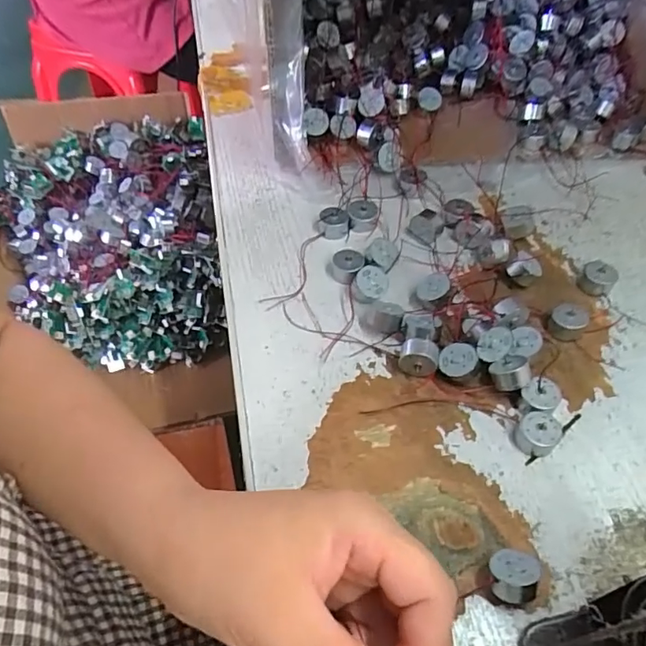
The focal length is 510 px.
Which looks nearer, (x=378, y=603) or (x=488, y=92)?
(x=378, y=603)

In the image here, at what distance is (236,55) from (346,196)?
0.280 m

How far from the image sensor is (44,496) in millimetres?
231

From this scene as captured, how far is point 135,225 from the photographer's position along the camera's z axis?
61.6 centimetres

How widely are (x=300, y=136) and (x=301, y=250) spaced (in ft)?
0.350

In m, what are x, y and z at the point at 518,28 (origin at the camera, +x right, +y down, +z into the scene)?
(0.188, -0.278, 0.528)

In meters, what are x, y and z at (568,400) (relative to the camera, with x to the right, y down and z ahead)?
(0.154, 0.050, 0.318)

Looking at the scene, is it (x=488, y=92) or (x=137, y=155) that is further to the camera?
(x=137, y=155)

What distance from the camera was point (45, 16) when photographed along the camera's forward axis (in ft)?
4.117

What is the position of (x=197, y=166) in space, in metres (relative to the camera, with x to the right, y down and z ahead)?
(-0.166, -0.202, 0.705)

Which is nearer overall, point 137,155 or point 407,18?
point 407,18

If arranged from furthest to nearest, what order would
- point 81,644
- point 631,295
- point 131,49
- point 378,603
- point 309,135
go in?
point 131,49, point 309,135, point 631,295, point 81,644, point 378,603

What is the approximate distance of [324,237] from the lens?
0.414 m

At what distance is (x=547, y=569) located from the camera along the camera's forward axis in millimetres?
250

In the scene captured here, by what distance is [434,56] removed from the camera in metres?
0.540

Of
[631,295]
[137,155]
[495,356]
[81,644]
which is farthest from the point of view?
[137,155]

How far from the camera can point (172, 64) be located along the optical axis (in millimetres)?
1220

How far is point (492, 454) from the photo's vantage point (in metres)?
0.294

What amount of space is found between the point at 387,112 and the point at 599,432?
12.96 inches

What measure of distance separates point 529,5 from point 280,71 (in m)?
0.301

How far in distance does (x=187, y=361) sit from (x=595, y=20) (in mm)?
543

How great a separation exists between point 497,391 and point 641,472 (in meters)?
0.091

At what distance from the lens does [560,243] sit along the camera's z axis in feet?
1.373
